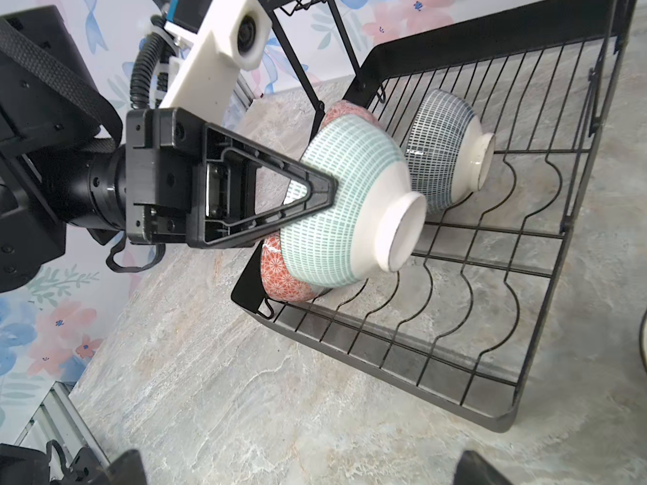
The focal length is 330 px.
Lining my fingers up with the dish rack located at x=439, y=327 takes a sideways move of 5.1 in right.
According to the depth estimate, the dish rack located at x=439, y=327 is 12.6 in from the camera.
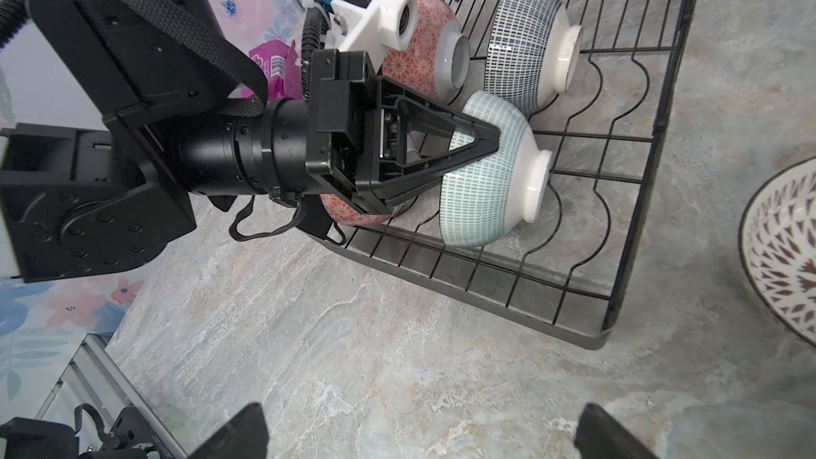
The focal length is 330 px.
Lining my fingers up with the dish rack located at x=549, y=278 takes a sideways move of 4.1 in right.
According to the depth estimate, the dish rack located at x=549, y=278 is 11.0 in from the camera.
